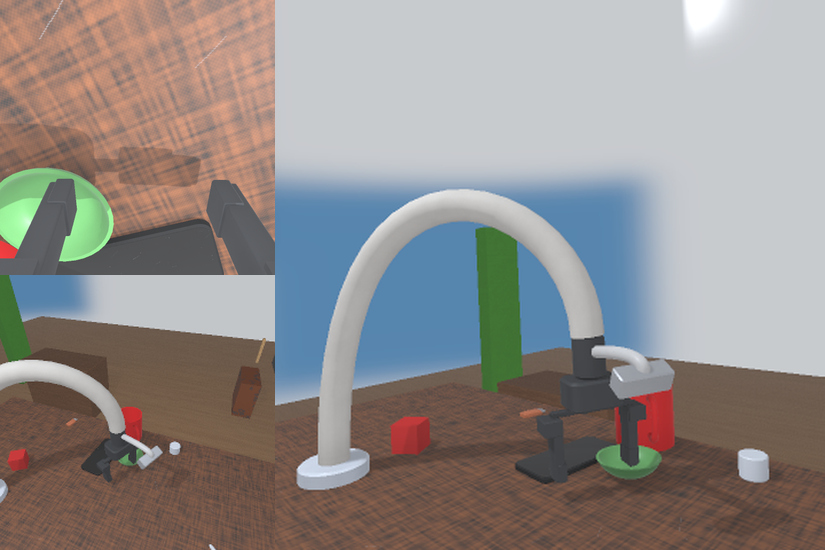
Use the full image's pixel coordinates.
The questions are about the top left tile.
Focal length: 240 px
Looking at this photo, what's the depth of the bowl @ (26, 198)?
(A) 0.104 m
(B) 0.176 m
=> (B) 0.176 m
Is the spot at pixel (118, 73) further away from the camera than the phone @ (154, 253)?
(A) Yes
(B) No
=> (B) No
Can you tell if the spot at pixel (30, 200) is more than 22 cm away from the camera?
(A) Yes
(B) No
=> (B) No
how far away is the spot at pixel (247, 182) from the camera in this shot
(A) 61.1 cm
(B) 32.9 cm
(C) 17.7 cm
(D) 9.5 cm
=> (C) 17.7 cm
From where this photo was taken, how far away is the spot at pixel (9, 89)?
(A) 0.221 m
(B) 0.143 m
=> (B) 0.143 m
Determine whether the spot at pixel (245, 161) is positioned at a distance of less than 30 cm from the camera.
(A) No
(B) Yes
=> (B) Yes
